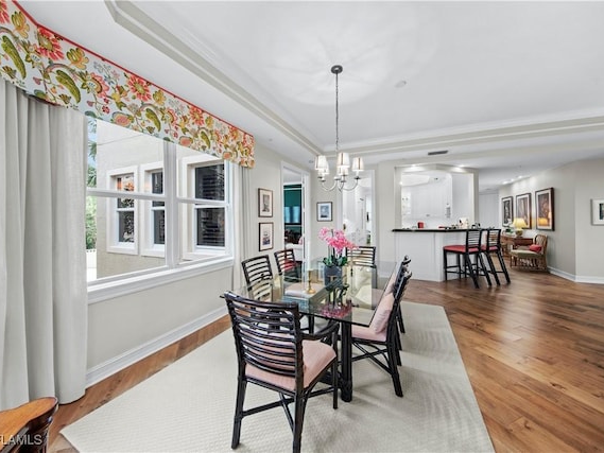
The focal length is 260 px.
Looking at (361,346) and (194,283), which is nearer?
(361,346)

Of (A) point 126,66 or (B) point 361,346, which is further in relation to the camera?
(B) point 361,346

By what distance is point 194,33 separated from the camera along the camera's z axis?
2067 mm

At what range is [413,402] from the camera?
5.89 ft

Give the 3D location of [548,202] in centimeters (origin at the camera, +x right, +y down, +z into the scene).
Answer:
(569, -56, 588)

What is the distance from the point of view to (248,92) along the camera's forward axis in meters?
2.89

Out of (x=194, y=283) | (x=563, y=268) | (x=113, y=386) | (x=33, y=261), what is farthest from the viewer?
(x=563, y=268)

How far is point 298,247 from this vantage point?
6.54 metres

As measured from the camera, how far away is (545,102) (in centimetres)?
326

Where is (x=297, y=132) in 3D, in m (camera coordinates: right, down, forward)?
(-0.06, -1.48, 4.10)

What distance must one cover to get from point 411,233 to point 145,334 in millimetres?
4772

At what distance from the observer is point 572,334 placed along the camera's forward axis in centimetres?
273

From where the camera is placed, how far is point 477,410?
1.71 meters

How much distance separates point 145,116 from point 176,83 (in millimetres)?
404

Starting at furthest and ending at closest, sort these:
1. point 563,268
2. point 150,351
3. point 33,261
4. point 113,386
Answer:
point 563,268 > point 150,351 > point 113,386 > point 33,261

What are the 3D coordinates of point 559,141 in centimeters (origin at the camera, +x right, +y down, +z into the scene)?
(410, -135, 404)

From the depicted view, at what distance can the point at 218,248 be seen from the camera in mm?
3751

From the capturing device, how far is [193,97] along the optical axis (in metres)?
2.65

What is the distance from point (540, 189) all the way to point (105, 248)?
877cm

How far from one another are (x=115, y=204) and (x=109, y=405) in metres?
1.84

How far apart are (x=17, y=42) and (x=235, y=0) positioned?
4.31ft

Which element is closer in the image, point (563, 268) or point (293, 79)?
point (293, 79)

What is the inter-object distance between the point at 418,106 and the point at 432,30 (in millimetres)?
1496
